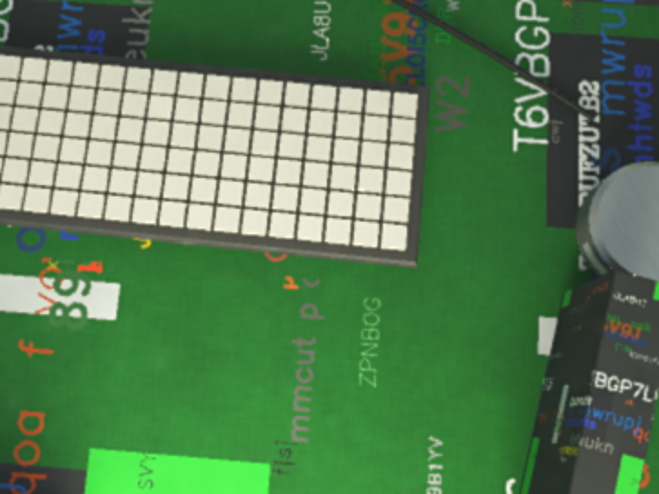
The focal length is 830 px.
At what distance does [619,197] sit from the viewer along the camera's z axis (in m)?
0.562

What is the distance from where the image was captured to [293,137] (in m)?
0.579

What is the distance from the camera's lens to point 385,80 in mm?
608

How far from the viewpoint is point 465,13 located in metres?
0.621

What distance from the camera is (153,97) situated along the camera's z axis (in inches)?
22.85

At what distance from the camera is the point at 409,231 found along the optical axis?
0.572 meters

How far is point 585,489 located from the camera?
464 millimetres
